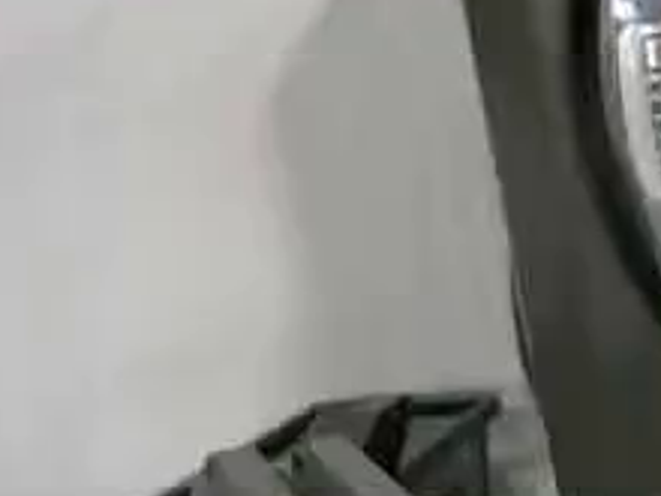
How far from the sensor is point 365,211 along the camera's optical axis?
4.214 feet

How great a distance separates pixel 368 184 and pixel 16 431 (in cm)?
55.6

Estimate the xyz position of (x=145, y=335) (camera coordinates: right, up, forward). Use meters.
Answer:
(-0.225, -0.109, 1.361)

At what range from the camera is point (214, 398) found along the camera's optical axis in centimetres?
135.1

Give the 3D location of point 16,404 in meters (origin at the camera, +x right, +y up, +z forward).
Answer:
(-0.388, -0.197, 1.408)

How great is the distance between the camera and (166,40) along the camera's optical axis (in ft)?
4.308

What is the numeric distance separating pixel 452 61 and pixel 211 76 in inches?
11.94

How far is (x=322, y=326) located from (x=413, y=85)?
327mm

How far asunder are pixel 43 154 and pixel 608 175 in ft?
3.052

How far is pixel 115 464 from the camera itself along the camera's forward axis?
1389 millimetres

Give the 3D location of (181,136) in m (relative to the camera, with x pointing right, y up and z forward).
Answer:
(-0.179, 0.143, 1.322)

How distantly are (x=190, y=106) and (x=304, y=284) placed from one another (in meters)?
0.266

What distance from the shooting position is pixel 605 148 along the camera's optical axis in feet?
1.951

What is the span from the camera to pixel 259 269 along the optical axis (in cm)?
132.0

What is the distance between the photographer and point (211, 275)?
1.334m

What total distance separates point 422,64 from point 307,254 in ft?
0.921

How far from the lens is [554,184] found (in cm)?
61.7

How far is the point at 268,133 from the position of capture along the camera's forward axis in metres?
1.299
